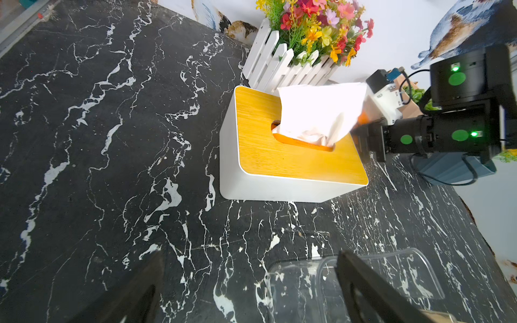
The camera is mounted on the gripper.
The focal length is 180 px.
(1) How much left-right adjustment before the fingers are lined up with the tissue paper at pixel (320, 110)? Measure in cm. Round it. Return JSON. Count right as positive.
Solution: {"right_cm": 9}
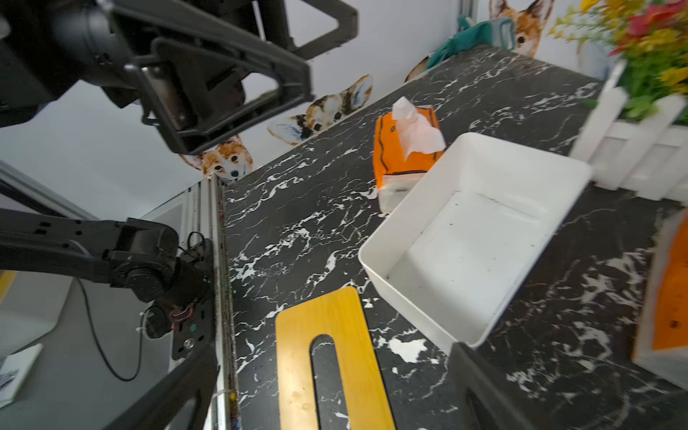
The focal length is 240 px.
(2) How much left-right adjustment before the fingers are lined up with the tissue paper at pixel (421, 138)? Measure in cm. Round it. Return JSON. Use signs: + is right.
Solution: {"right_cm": 12}
